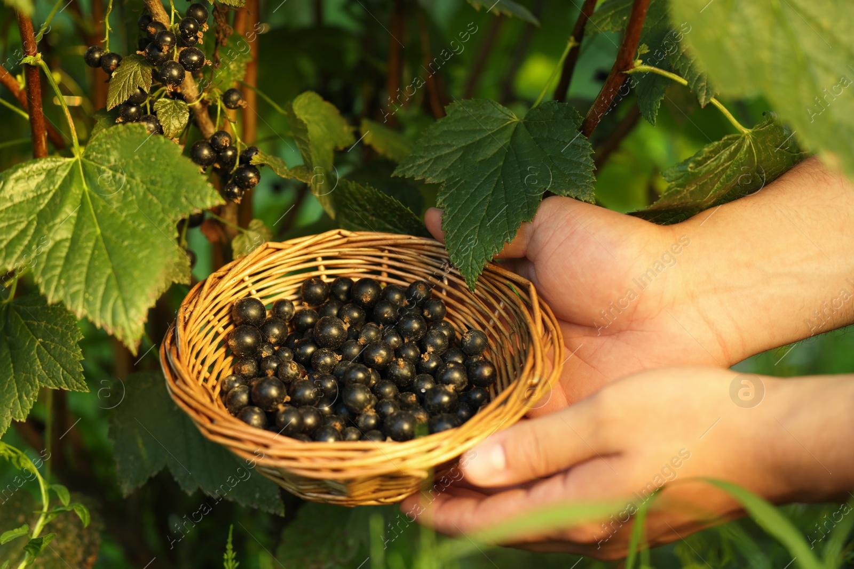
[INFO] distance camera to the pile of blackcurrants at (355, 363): 412 mm
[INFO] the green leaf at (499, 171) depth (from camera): 387 mm
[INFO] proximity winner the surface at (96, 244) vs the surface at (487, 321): the surface at (96, 244)
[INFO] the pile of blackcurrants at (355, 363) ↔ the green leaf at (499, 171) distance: 116 mm
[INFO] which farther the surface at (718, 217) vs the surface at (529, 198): the surface at (718, 217)
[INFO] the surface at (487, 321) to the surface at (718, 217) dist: 130 mm
